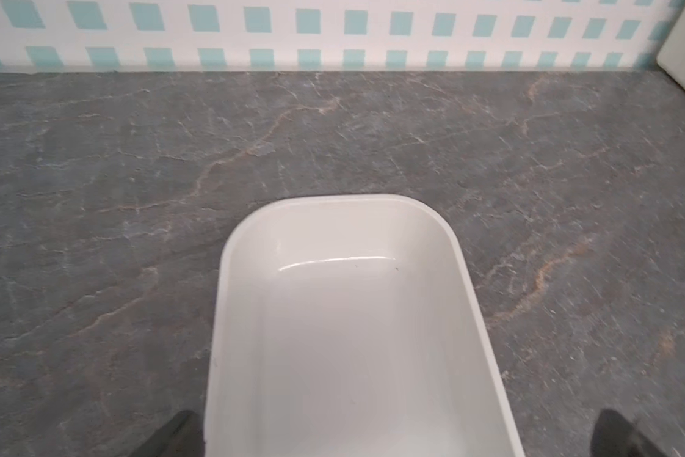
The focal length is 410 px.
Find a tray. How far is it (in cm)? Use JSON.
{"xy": [340, 203], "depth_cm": 30.5}
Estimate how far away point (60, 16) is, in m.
0.45
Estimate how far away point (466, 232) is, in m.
0.39
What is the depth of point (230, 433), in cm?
22.2
